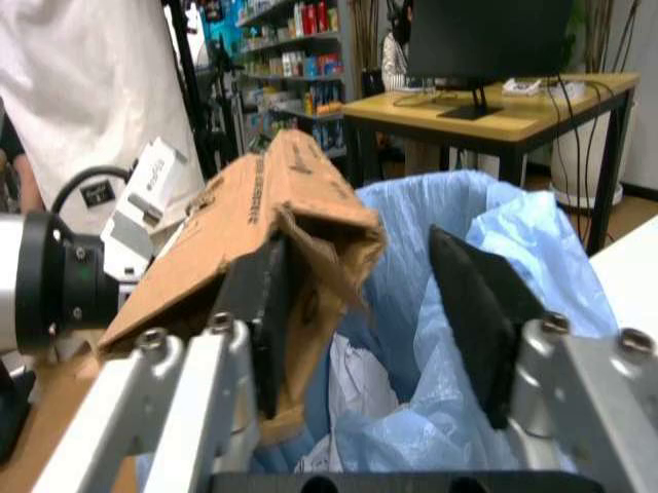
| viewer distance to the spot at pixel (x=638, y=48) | 204 centimetres. |
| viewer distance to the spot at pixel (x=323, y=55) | 265 centimetres. |
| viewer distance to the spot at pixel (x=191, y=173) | 63 centimetres. |
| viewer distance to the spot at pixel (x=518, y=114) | 111 centimetres. |
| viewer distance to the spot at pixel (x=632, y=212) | 205 centimetres. |
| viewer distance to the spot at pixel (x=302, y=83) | 299 centimetres. |
